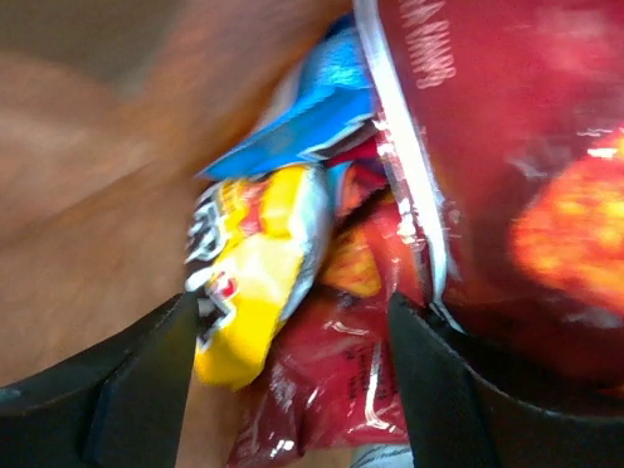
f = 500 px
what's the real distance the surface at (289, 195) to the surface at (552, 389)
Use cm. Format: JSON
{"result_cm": 9.3}
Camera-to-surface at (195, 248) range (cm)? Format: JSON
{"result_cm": 17.1}
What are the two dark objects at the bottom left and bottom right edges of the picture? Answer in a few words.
Gripper fingers
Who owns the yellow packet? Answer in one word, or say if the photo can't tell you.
Unknown
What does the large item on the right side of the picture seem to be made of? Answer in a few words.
Shiny plastic film
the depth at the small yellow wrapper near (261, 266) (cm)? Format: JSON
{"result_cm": 15.6}
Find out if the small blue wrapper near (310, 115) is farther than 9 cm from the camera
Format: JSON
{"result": true}
